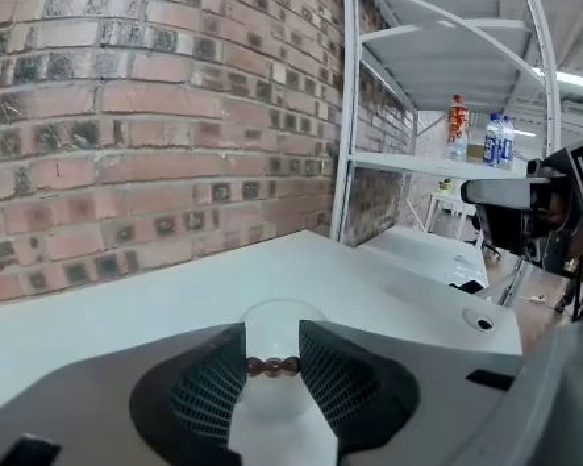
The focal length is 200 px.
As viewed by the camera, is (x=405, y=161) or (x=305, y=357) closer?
(x=305, y=357)

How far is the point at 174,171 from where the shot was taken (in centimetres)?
33.2

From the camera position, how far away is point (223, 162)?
0.40 meters

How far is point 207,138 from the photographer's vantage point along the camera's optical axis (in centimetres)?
35.7

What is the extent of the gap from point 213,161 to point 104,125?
21.8 centimetres

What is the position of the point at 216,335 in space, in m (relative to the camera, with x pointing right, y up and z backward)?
(-0.037, -0.052, -0.091)

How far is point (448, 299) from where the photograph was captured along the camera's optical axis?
1.183ft

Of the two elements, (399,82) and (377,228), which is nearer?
(399,82)

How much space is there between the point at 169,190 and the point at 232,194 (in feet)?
0.47

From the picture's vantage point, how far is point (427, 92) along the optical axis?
79.9 cm

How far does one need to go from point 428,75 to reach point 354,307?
981mm

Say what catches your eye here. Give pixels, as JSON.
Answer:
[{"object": "cup", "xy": [279, 337]}]

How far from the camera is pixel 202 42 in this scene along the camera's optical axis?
0.889 feet

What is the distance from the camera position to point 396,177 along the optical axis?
123.3cm

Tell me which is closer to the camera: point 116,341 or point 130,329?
point 116,341

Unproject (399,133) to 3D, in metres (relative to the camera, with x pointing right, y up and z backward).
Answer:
(0.688, 0.611, -1.088)

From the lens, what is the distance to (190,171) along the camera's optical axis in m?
0.35

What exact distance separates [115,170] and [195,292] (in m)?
0.26
